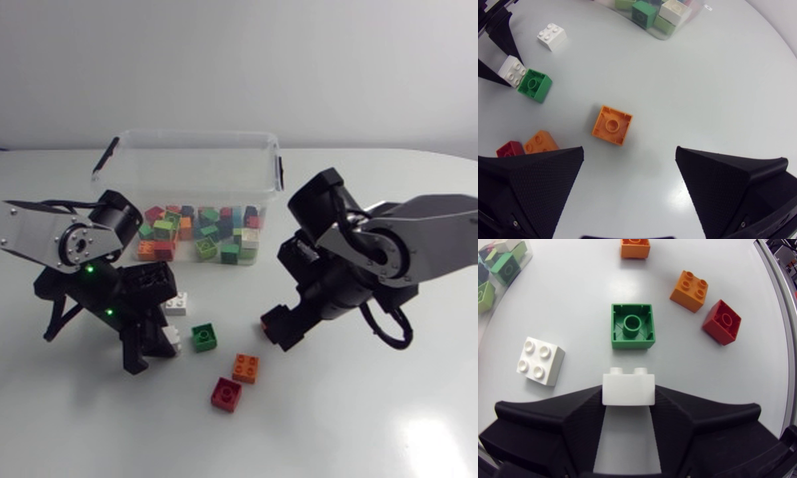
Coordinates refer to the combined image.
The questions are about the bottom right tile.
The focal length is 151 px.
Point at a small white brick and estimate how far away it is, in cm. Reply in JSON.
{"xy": [628, 387], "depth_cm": 9.0}
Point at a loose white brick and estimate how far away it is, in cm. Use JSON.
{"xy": [541, 361], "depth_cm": 10.1}
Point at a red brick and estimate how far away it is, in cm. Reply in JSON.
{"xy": [720, 321], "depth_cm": 12.4}
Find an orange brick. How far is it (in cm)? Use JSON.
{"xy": [690, 290], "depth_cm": 12.9}
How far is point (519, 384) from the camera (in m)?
0.112
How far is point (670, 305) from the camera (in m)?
0.143
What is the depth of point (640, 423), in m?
0.113
